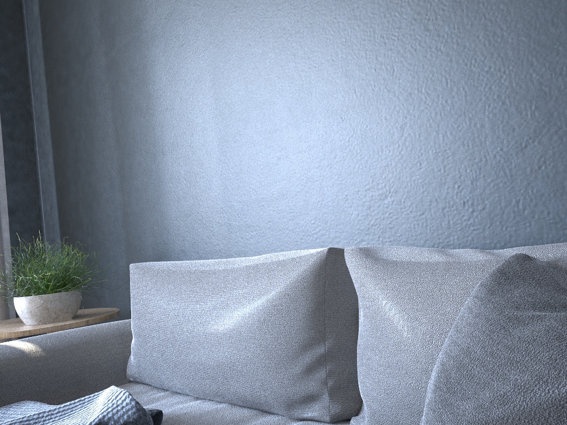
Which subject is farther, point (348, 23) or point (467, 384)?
point (348, 23)

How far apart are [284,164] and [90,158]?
1291mm

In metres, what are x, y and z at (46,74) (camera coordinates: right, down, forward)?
(-1.27, -0.74, 2.82)

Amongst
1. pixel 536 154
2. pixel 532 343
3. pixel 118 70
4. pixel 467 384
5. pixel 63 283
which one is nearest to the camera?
pixel 532 343

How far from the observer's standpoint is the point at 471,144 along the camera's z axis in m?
1.22

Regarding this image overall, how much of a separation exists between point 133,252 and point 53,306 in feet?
1.50

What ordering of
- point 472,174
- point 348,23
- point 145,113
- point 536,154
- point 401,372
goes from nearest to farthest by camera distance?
point 401,372 < point 536,154 < point 472,174 < point 348,23 < point 145,113

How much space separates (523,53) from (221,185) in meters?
1.06

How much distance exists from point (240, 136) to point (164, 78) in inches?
20.1

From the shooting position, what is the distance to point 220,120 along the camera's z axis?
6.04 feet

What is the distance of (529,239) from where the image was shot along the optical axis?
3.72 feet

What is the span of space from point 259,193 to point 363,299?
0.78 meters

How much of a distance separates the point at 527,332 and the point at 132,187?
1935 millimetres

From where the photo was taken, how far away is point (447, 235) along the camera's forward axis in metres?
1.27

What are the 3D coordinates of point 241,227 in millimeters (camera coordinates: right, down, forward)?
(-146, 52, 1784)

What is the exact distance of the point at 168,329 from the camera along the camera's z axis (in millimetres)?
1406

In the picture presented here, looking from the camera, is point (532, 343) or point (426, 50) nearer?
point (532, 343)

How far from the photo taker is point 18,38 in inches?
116

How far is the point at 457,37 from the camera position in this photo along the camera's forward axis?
4.05 feet

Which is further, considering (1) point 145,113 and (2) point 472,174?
(1) point 145,113

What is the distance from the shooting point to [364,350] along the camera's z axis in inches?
40.0

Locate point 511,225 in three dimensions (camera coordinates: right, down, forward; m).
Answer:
(0.51, 0.03, 1.16)

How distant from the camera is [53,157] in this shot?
2794 millimetres
